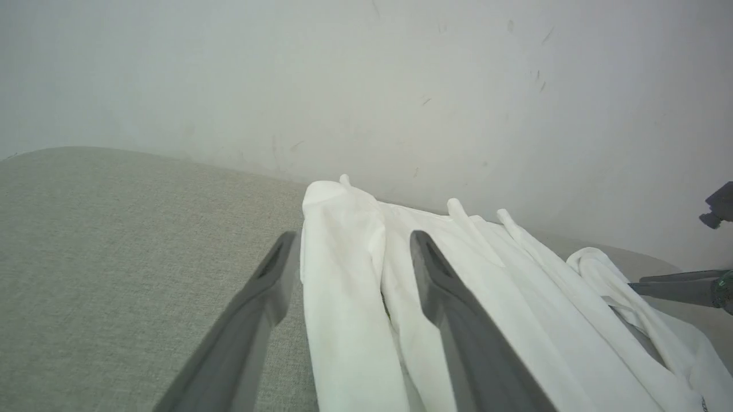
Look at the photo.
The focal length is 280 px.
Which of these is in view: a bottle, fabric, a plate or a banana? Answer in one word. Fabric
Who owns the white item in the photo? I can't tell who owns it from the photo.
How far apart, point to point, are the pale wall at pixel 367,86 and pixel 282,32? Answer in a sentence. The segment joining the pale wall at pixel 367,86 and pixel 282,32 has a length of 14.7 cm.
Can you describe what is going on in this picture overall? A gripper with two dark fingers is pointed at a white piece of fabric draped over a grey surface that looks like upholstery. A pale, scuffed wall is behind it. Part of another dark device reaches in from the right edge, near the fabric.
